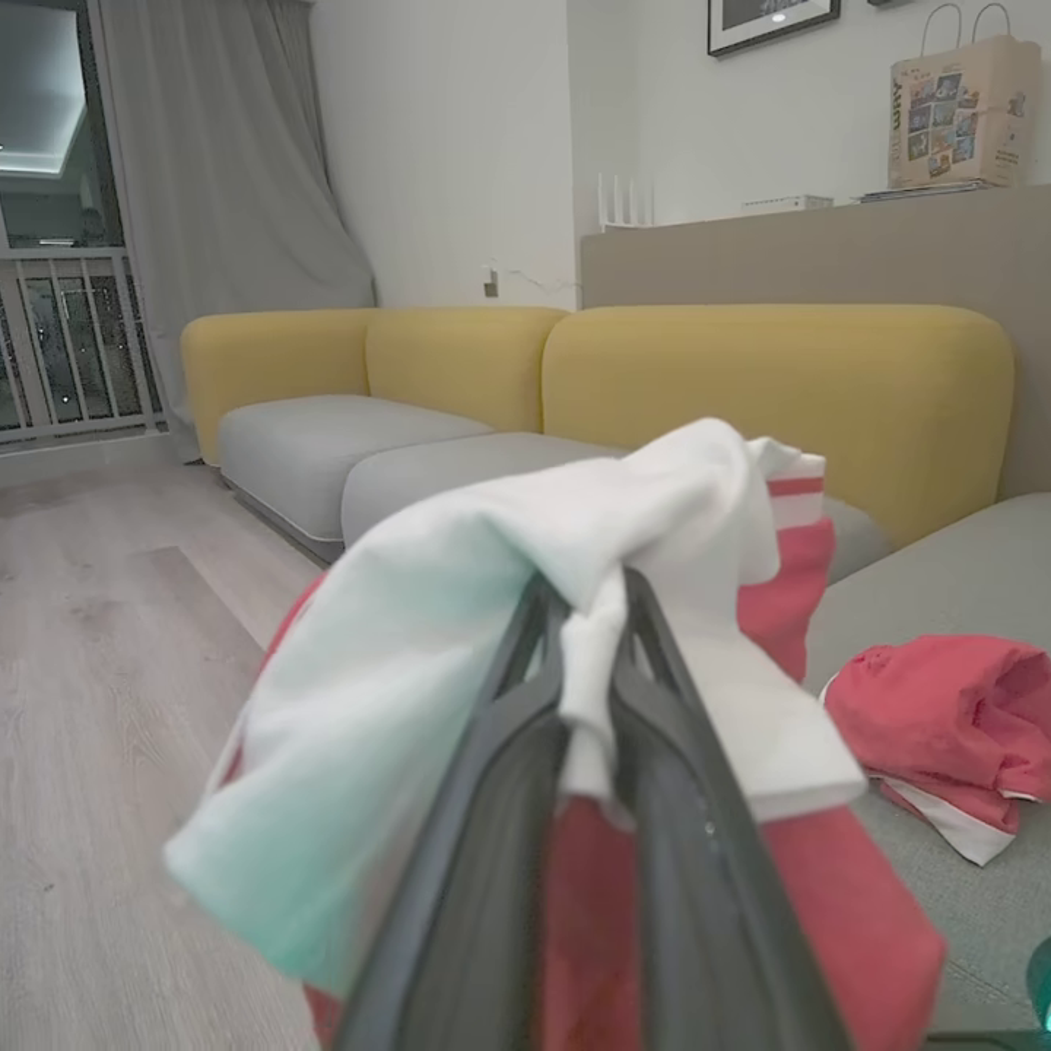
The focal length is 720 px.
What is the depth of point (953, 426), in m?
1.200
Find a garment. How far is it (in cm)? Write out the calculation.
Location: (939, 702)
Edges: (885, 794), (1037, 650)
Span in pixels = √((1037 - 885)² + (794 - 650)²) = 209 px
True span ≈ 14.7 cm
Distance = focal length · true span / span in pixels = 720 · 14.7 / 209 = 50.6 cm
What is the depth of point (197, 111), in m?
3.054
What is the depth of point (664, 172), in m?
2.236
